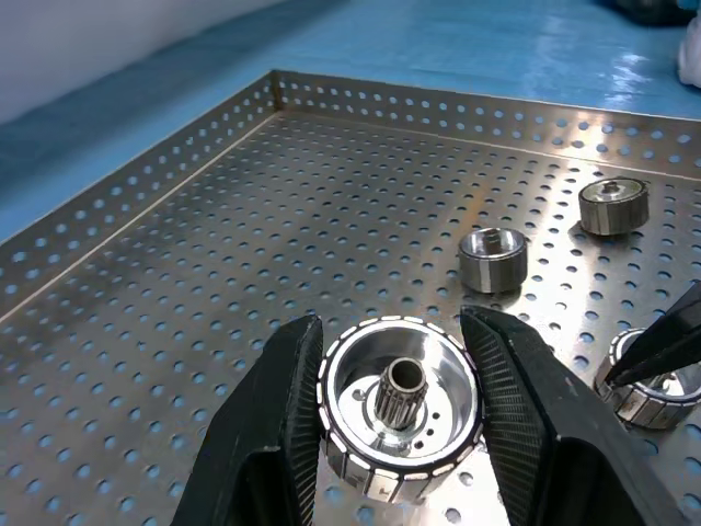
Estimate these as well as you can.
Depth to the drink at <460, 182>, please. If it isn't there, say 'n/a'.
n/a
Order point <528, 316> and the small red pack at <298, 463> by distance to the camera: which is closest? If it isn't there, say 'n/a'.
n/a
What distance is the metal rollers at <399, 403> from the camera at? If it isn't there, say 'n/a'.
8.3 cm
